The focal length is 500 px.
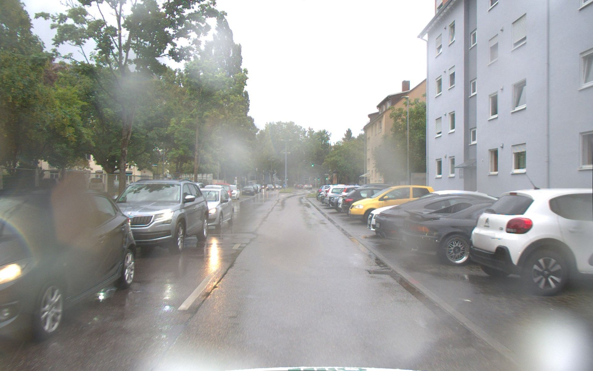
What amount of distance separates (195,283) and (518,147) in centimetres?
1944

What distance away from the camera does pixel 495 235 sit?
765cm

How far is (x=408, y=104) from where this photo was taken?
45257mm

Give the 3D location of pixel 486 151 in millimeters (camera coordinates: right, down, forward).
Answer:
(9923, -1610, 26781)

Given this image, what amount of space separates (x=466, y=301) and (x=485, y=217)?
206 centimetres

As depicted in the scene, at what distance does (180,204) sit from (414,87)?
47462mm

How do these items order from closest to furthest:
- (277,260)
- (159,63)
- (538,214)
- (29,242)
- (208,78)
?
(29,242)
(538,214)
(277,260)
(159,63)
(208,78)

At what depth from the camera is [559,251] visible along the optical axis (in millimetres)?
7236

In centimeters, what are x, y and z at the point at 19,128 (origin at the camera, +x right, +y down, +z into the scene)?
(-1261, -231, 2230)

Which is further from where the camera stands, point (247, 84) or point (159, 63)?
point (247, 84)

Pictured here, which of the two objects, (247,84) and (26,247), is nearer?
(26,247)

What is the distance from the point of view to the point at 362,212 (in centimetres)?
2019

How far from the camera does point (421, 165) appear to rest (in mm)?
43349

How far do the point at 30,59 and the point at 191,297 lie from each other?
12.2 m

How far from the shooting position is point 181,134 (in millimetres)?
34433

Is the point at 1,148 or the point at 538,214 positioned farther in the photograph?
the point at 1,148

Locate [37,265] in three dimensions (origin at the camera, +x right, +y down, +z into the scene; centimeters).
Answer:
(-253, 76, 479)

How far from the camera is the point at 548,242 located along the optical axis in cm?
708

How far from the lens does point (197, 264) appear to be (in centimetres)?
968

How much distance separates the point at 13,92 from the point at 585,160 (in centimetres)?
1925

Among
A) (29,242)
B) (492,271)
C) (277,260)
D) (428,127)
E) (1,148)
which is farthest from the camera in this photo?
(428,127)

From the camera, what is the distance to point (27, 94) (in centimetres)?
1607

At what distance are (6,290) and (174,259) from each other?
6.12 metres
